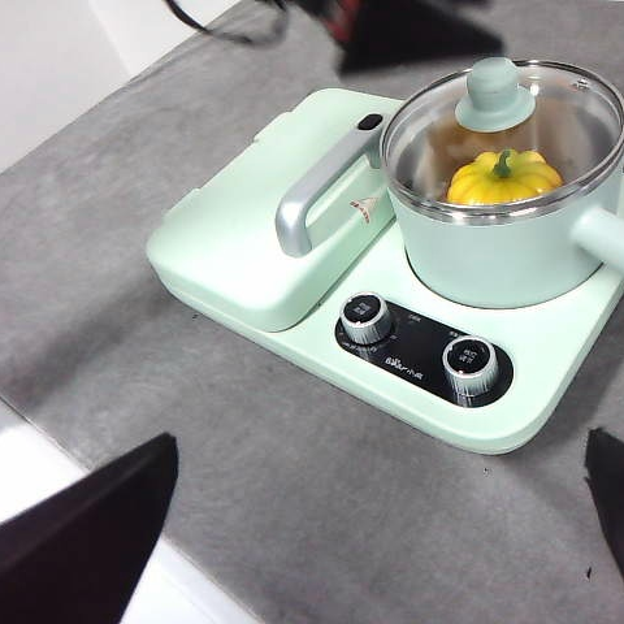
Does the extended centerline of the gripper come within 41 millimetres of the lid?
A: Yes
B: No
B
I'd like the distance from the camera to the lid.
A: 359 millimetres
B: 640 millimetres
A
